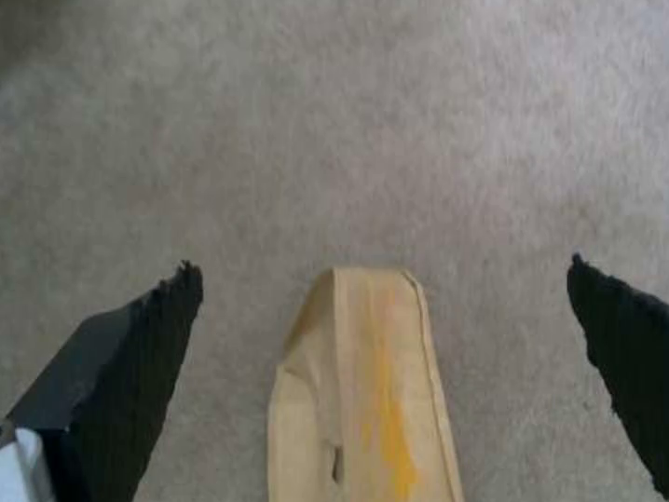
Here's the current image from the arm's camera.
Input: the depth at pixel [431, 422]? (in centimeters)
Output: Roughly 25.7 cm.
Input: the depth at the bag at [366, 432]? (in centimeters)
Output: Roughly 24.0 cm.
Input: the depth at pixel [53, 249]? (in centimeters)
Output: Roughly 34.9 cm.
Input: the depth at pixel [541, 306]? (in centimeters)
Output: Roughly 33.7 cm.
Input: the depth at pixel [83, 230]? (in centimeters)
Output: Roughly 35.6 cm.
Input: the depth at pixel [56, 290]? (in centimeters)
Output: Roughly 33.5 cm.
